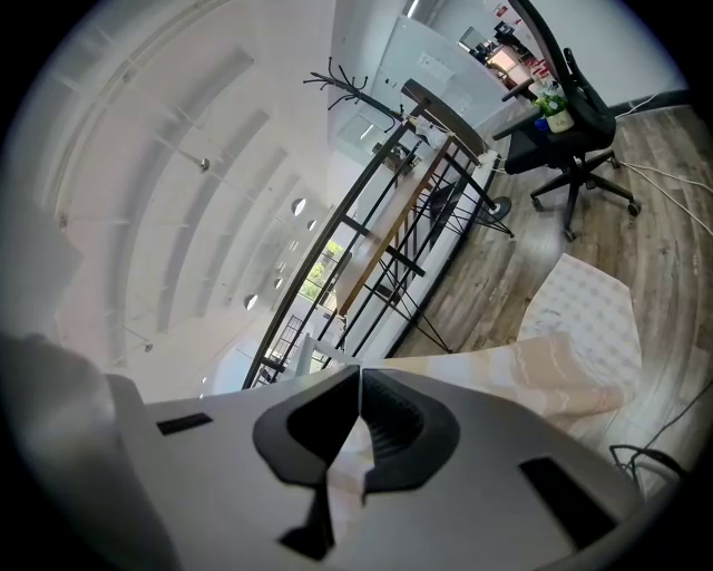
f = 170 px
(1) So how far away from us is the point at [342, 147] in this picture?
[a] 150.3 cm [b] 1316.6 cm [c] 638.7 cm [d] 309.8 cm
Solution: d
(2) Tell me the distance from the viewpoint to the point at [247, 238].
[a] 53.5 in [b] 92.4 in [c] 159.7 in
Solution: c
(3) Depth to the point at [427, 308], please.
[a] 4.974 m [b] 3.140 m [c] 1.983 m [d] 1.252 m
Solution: d
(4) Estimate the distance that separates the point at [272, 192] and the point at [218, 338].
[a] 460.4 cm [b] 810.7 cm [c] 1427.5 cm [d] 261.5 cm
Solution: a
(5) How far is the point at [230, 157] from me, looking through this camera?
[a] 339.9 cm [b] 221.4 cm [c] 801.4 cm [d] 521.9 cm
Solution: b
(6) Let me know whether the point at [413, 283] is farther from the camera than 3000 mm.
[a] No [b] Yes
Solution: a
